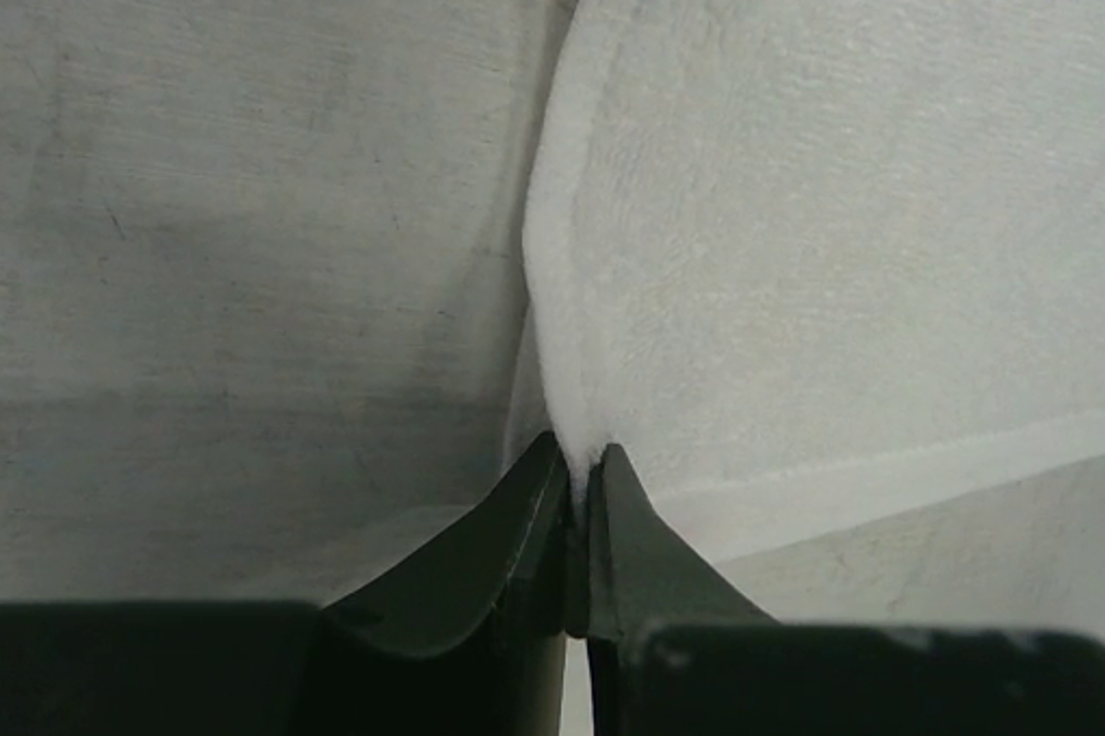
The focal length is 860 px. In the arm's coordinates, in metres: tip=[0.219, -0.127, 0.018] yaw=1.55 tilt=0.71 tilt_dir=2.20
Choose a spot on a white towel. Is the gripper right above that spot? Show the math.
White towel: pixel (919, 208)
Where the gripper would land: (559, 439)
Gap right in the image: about 0.085 m
Gap up in the image: about 0.030 m
Image right, in the arm's axes = (cos(yaw), sin(yaw)) = (cos(1.55), sin(1.55)) = (0.021, 1.000)
Image up, in the arm's axes = (-sin(yaw), cos(yaw)) = (-1.000, 0.021)
Move = gap right * image right + gap up * image up = 0.085 * (0.021, 1.000) + 0.030 * (-1.000, 0.021) = (-0.028, 0.086) m
Target = tip + move = (0.219, -0.127) + (-0.028, 0.086) = (0.191, -0.041) m
Length of the move = sqrt((-0.028)^2 + 0.086^2) = 0.090 m
Lined up (within 0.02 m)? 0.090 >= 0.02, so no
